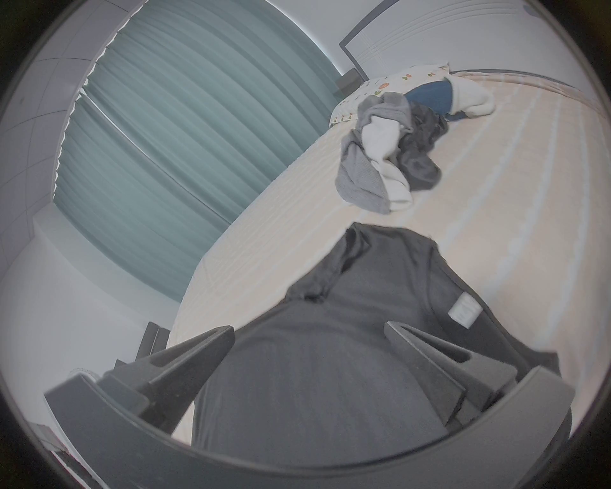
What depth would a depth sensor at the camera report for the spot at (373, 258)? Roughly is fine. approx. 0.21 m
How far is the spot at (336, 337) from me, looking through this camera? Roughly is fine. approx. 0.19 m
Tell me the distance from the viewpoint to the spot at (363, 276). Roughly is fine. approx. 0.21 m
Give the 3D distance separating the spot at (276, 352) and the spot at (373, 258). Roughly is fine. approx. 0.21 m
